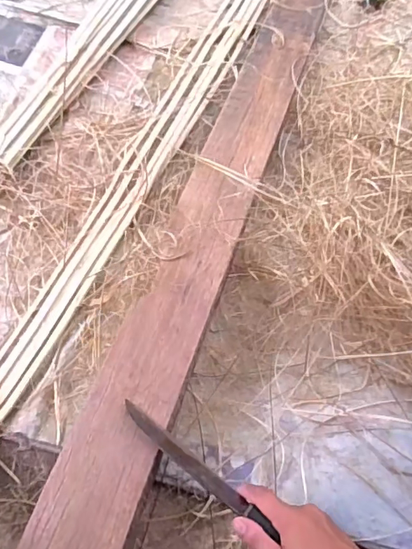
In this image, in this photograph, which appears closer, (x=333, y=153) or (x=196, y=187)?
(x=196, y=187)

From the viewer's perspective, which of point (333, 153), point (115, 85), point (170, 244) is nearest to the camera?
point (170, 244)

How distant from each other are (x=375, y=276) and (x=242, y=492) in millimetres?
350

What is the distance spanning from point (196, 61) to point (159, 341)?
642 millimetres

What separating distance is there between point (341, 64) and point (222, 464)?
2.661ft

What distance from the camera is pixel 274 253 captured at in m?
0.733

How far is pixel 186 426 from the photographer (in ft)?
2.219

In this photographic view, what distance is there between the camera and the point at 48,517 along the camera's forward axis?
536 mm

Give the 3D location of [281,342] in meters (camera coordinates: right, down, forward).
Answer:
(0.111, 0.101, 0.732)

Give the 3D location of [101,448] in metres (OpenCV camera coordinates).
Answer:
(-0.119, 0.201, 0.575)

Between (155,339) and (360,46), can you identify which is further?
(360,46)

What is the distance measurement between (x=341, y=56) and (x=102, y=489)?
3.037 feet

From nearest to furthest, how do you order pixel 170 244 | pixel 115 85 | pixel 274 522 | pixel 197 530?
pixel 274 522, pixel 197 530, pixel 170 244, pixel 115 85

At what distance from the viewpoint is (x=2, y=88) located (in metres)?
1.036

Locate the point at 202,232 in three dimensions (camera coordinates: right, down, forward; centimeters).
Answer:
(-0.4, -5.9, 72.9)

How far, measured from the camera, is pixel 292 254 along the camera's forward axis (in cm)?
72.4

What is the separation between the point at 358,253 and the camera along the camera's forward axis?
717 millimetres

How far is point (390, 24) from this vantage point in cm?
108.8

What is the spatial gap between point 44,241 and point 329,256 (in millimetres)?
471

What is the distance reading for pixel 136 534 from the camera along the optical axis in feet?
2.008

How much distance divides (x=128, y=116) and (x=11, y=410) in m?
0.584

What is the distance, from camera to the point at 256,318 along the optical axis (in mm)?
770
